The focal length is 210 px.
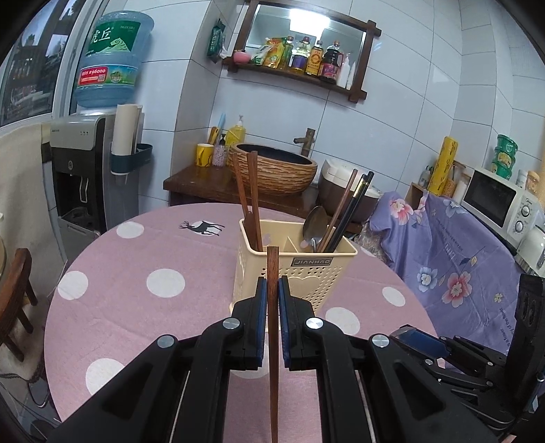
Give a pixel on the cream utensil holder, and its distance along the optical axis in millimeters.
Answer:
(300, 273), 238 millimeters

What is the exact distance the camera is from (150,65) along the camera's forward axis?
1.855 feet

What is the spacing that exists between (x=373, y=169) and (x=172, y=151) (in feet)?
3.490

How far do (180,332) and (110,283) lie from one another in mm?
157

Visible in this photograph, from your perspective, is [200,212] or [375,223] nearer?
[200,212]

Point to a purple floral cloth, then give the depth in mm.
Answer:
(445, 252), 741 mm

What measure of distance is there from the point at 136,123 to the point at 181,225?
379mm

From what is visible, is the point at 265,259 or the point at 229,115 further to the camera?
the point at 229,115

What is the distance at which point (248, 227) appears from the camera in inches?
9.66

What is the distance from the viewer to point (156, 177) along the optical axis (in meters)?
0.784

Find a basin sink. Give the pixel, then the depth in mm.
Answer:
[275, 169], 728 mm

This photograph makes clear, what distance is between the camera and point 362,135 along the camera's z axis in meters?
1.046

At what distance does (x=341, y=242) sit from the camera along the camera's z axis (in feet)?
0.931

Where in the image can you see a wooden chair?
[16, 290]

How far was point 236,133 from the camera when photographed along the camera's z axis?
3.304 ft

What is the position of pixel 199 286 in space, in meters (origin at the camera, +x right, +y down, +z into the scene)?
(-0.125, 0.110, 0.337)

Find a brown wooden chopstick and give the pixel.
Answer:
[273,342]

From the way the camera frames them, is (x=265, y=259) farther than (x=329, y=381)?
Yes

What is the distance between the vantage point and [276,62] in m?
0.822

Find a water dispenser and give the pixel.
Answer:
(85, 162)

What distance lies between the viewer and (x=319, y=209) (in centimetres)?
26.7

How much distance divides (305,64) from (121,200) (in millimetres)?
1033

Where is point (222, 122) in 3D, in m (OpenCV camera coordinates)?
(-0.264, -0.528, 1.024)
